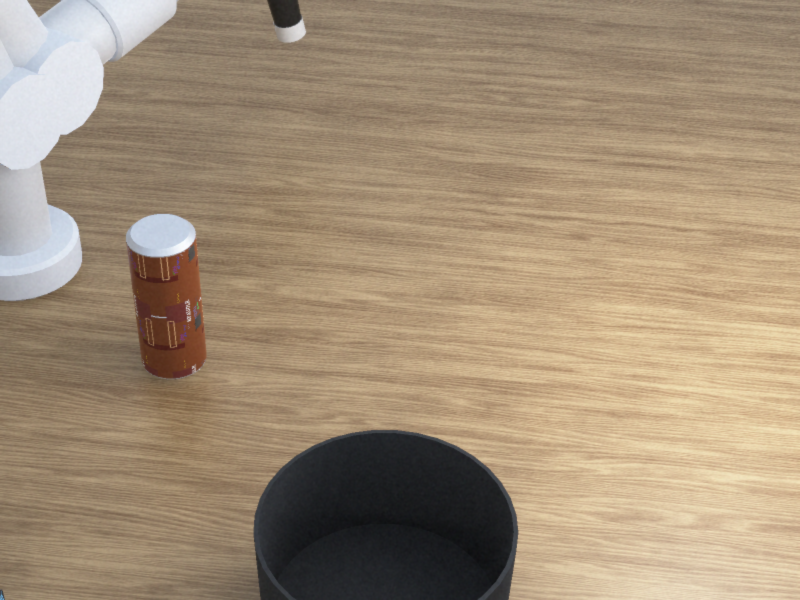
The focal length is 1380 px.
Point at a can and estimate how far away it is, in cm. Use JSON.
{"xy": [167, 295], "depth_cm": 106.4}
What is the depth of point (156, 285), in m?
1.06
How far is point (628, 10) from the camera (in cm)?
162.9
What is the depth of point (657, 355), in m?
1.16
